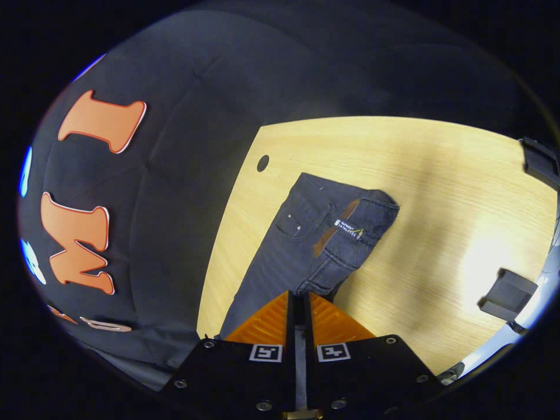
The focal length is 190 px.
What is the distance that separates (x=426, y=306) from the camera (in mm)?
132

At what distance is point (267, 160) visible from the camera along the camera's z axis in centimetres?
50.2

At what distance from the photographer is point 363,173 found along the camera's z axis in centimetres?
25.5

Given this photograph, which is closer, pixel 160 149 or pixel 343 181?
pixel 343 181

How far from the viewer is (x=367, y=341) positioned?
0.183ft

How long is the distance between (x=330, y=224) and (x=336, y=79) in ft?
1.995

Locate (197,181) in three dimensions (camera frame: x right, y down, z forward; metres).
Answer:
(-0.259, -0.101, 0.539)

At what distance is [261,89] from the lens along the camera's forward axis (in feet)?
1.700

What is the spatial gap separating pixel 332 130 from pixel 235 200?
38.6cm

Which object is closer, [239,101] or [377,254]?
[377,254]

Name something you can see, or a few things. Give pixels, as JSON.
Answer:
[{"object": "waist", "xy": [350, 233]}]

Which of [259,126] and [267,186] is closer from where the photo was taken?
[267,186]

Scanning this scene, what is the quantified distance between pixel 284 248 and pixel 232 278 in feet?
0.811

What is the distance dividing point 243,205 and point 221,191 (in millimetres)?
129

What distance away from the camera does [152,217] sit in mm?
463

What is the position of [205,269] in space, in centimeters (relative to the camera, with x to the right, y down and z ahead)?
(-29.0, 25.5, 64.7)

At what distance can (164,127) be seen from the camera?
1.340ft

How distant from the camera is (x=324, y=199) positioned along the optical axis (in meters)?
0.294
